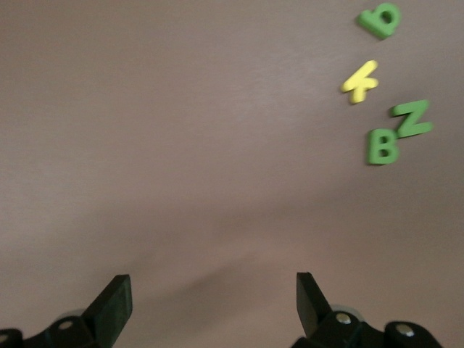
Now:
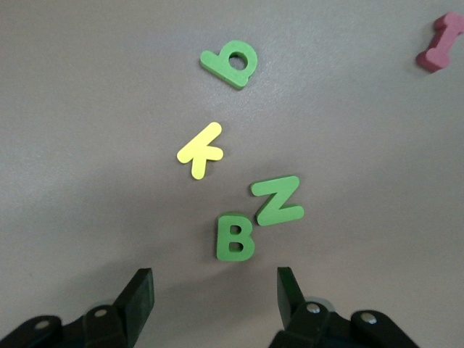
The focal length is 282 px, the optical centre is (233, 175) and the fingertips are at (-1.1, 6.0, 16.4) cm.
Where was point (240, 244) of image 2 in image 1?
[388, 151]
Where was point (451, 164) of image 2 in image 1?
out of view
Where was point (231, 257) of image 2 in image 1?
[380, 160]
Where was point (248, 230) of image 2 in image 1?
[393, 140]
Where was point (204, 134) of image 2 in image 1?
[363, 69]
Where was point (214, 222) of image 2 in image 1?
[367, 135]
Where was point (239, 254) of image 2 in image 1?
[387, 158]
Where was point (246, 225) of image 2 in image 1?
[392, 136]
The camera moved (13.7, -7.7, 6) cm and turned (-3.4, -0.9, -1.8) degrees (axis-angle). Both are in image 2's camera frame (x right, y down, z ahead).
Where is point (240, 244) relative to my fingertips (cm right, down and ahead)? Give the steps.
In image 1: (388, 151)
Lens distortion: small
Without the rotation = (388, 151) rotated by (3.4, 0.9, 1.8) degrees = (396, 139)
Disparity in x = 396 - 240 = 156 px
Pixels from centre = 396 - 233 = 163 px
Depth = (focal length × move right - pixels from centre × move ahead) / disparity = (282 × 13.7 - 163 × 6) / 156 = (3863.4 - 978) / 156 = 2885.4 / 156 = 18.5 cm
Right of the camera = (x - centre x) × depth / focal length = (240 - 233) × 18.5 / 282 = 0.5 cm
Down from the camera = (y - centre y) × depth / focal length = (244 - 175) × 18.5 / 282 = 4.5 cm
From the fingertips = (right, down, depth) - fingertips = (0.5, 4.5, 18.5) - (-1.1, 6.0, 16.4) = (1.6, -1.5, 2.1) cm
If I closed now, would that point be between the fingertips? no
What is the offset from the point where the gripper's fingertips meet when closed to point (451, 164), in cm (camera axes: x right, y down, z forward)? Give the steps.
In image 1: out of view, so can't triangulate
Depth by eye ≈ 19.3 cm
Right of the camera ≈ 15.1 cm
Down from the camera ≈ -0.7 cm
From the fingertips = (right, down, depth) - fingertips = (15.1, -0.7, 19.3) - (-1.1, 6.0, 16.4) = (16.2, -6.7, 2.9) cm
If I closed now, would that point be between the fingertips? no
